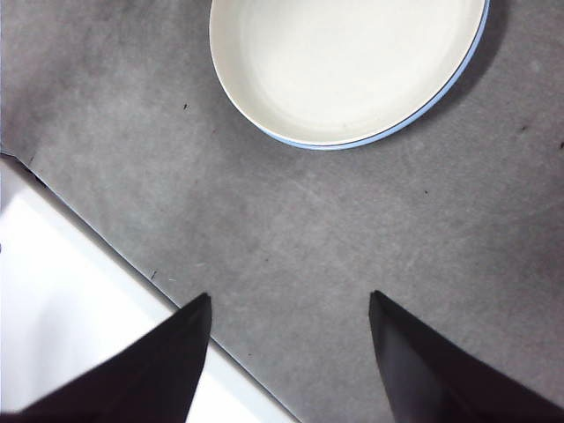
Query: Robot, how far forward along the tool axis is the white plate at pixel column 336, row 74 from your fingertips?
Options: 0.225 m | 0.334 m
Result: 0.225 m
Query: Which way is the white plate at pixel column 336, row 74, left or right of the gripper jaws?
Options: right | left
Result: right
Query: Find how much the white plate at pixel column 336, row 74 is above or below the end effector axis, per the wrist camera.
Options: up: 0.059 m | down: 0.059 m
Result: up: 0.059 m
